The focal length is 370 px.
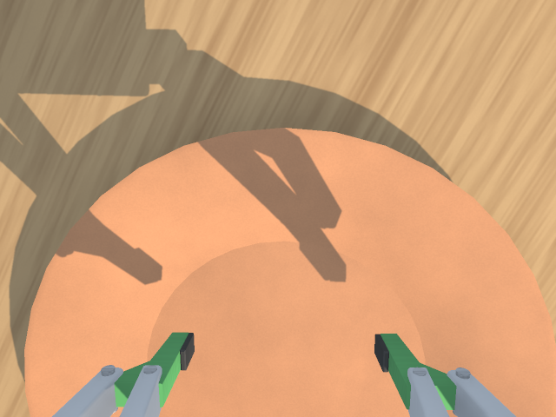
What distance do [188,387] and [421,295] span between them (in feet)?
0.423

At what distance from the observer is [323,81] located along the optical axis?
0.172 m

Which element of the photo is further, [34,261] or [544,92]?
[34,261]

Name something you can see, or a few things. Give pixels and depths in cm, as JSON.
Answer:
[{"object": "plate", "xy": [289, 283], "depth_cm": 18.4}]

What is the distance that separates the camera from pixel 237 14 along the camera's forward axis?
0.170 m

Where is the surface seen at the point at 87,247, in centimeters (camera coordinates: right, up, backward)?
(-8.8, -1.8, -17.0)

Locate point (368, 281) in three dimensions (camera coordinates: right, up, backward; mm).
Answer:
(45, -36, -181)

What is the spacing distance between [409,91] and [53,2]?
17.1 centimetres

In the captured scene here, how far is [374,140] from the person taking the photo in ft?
0.575

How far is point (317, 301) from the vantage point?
184 millimetres

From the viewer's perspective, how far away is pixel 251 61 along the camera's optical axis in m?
0.172

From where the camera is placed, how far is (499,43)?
16.6cm

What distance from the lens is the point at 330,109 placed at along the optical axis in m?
0.174

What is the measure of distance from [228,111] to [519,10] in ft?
0.454

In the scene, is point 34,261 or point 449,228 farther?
point 34,261

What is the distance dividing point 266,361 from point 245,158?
0.346 feet

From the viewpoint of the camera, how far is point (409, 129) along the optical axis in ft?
0.570

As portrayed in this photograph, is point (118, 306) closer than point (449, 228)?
No
